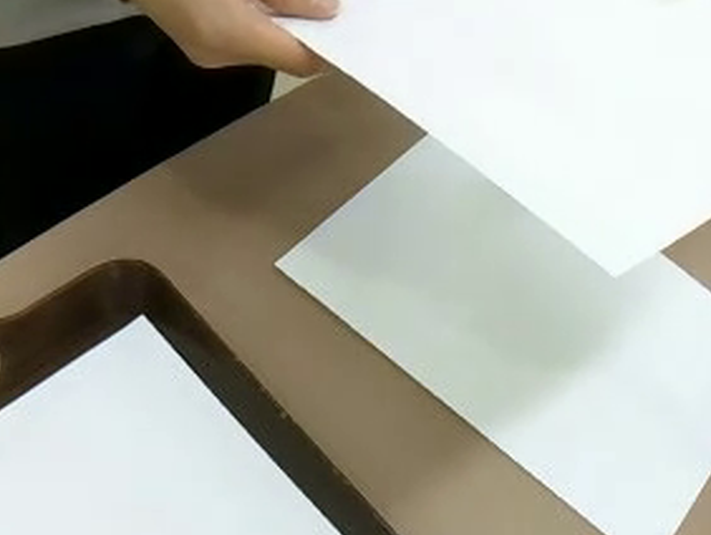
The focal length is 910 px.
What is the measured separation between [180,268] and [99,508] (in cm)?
16.1

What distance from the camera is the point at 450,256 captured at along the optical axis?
0.594 meters

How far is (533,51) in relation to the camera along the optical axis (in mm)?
460

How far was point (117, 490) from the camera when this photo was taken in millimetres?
462

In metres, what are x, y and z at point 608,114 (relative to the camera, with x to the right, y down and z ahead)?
(0.128, -0.080, 0.449)

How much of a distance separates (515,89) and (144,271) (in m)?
0.231

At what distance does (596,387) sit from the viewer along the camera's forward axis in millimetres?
558

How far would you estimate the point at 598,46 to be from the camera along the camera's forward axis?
0.468 m

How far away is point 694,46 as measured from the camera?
1.572 ft

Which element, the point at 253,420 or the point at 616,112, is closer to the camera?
the point at 616,112

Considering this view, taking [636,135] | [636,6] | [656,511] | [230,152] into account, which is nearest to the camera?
[636,135]

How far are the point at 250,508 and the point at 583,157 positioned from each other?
250 mm

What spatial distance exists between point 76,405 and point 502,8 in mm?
314

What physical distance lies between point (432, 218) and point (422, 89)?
0.177 m

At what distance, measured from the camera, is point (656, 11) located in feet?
1.591

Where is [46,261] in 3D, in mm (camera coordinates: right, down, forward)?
(-189, -7, 539)

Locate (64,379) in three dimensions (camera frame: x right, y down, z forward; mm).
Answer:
(-164, 60, 491)

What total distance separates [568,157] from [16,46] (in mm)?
443

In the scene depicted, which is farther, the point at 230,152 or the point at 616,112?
the point at 230,152

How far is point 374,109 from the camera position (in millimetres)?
656

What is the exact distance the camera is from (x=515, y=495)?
20.00 inches

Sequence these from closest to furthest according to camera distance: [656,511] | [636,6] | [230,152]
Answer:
[636,6] < [656,511] < [230,152]

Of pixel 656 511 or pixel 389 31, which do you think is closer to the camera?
pixel 389 31
